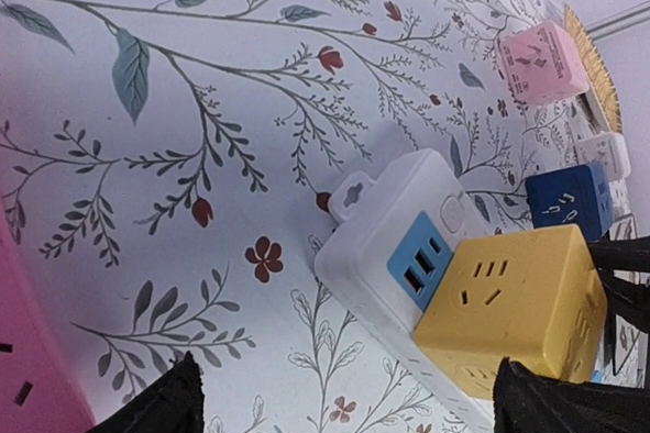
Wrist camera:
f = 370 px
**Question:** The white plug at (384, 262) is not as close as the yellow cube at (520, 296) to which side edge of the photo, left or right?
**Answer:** right

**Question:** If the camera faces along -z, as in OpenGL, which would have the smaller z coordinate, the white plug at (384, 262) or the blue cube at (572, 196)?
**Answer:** the blue cube

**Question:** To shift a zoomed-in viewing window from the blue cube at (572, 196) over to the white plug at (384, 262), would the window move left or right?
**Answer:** left

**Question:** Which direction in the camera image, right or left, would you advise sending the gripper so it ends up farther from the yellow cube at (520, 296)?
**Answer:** left

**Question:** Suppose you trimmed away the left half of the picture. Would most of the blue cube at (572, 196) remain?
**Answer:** yes

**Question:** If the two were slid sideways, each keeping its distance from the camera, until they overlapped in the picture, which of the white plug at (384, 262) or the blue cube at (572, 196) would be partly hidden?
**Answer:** the blue cube

